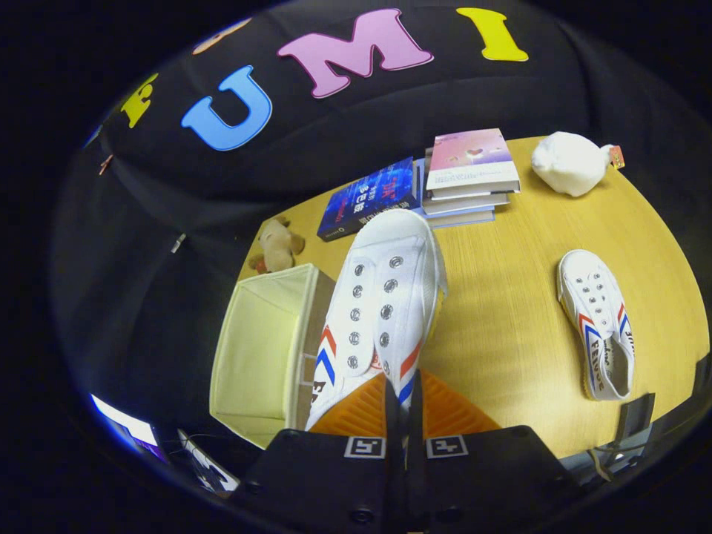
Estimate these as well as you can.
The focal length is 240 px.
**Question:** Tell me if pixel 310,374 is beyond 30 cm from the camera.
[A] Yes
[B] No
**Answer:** [B]

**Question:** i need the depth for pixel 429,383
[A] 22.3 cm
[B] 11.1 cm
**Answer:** [B]

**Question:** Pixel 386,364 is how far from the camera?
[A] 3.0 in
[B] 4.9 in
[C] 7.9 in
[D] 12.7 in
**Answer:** [B]

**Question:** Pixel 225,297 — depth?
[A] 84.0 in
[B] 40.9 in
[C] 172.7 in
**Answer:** [B]

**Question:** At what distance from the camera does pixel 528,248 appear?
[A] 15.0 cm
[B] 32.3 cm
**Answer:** [B]

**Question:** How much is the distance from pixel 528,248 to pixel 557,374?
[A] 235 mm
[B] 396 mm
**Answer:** [A]

